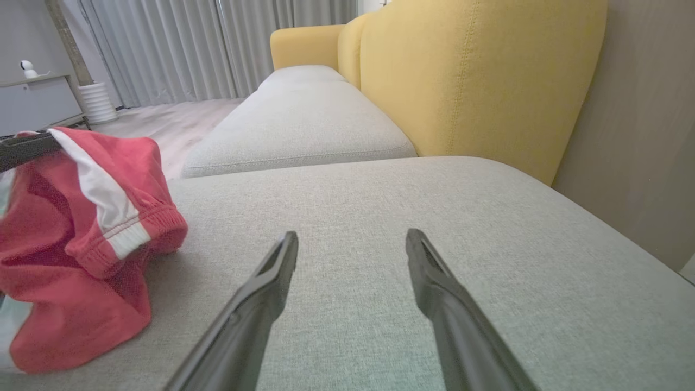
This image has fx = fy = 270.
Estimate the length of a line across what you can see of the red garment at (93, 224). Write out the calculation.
True size ≈ 15.2 cm
Edges: (93, 132), (93, 358)
Apparent size = 358 - 132 = 226 px
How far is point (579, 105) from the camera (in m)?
0.528
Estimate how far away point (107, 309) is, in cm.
16.6
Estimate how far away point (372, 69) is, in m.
1.143
